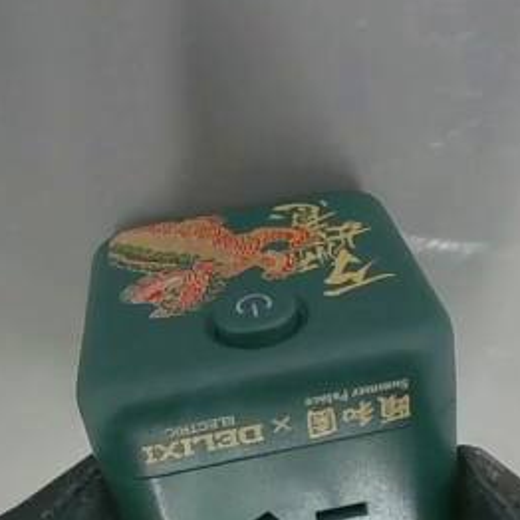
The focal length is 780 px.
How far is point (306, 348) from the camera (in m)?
0.112
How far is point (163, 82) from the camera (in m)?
0.136
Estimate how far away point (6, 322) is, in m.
0.159
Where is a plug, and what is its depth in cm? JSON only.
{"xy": [268, 376], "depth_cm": 11.1}
